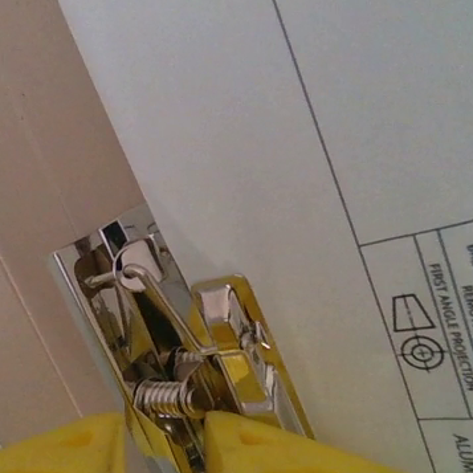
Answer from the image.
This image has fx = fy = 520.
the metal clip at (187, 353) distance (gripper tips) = 0.015 m
